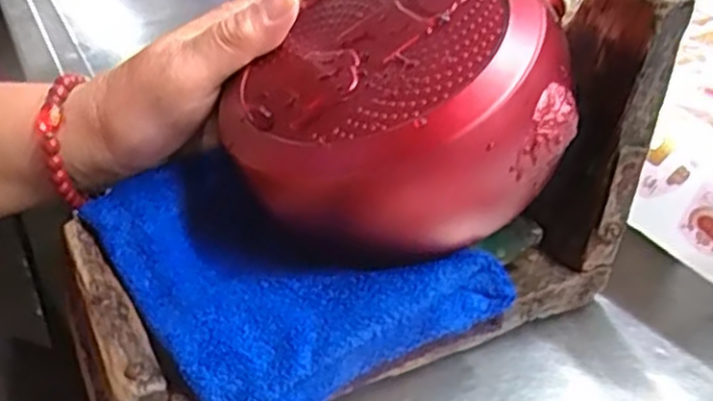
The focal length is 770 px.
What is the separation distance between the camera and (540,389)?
312mm

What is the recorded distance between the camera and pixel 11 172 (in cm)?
34.3

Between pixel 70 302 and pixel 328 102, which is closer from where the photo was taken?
pixel 328 102

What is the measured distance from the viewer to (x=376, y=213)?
283 millimetres

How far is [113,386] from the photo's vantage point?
0.863 ft

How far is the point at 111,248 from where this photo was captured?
0.32 meters

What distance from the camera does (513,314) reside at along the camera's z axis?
322 mm

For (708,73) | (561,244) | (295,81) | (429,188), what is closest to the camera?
(429,188)

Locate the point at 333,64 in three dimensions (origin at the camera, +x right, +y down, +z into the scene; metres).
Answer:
(-0.009, -0.052, 0.299)

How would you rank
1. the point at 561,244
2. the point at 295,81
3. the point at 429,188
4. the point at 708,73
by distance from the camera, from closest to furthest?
the point at 429,188, the point at 295,81, the point at 561,244, the point at 708,73

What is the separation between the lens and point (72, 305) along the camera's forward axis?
31.9cm

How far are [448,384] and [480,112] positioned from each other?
0.12m

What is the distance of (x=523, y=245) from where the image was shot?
32.9 centimetres

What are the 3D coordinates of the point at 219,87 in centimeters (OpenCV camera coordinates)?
(-5.8, -4.8, 32.9)

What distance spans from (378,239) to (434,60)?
6.9 centimetres

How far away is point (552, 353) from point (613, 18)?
0.458ft

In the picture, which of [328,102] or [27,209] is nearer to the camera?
[328,102]

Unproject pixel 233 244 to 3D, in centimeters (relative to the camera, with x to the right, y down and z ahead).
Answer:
(-4.9, 1.8, 31.3)

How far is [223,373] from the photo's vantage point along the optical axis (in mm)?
257

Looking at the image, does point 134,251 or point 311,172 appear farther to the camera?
point 134,251

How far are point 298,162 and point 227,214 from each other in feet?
0.21

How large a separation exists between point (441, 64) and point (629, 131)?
0.284ft
